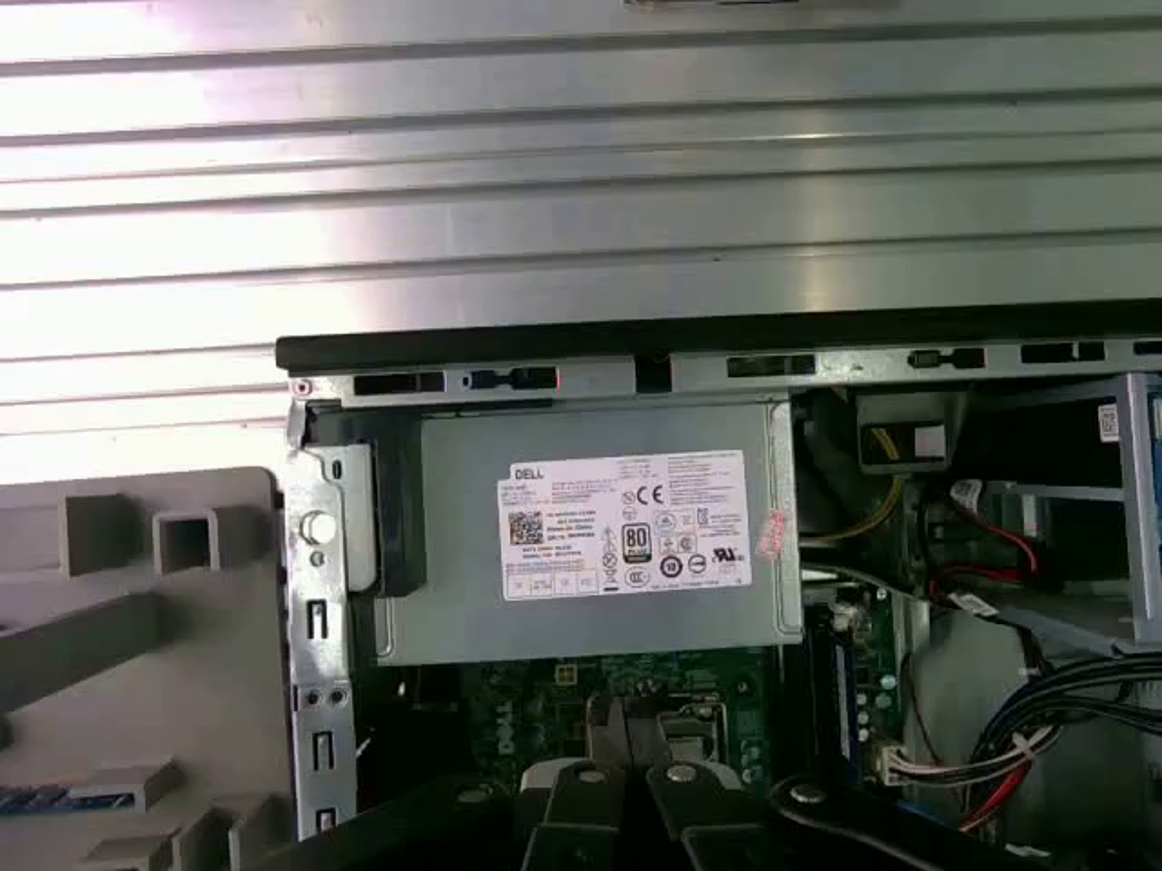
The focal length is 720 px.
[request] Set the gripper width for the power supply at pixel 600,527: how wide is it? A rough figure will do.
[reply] 8 cm
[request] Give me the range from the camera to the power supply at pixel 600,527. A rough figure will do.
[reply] 22 cm
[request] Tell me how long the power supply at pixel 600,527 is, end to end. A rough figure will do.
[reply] 11 cm
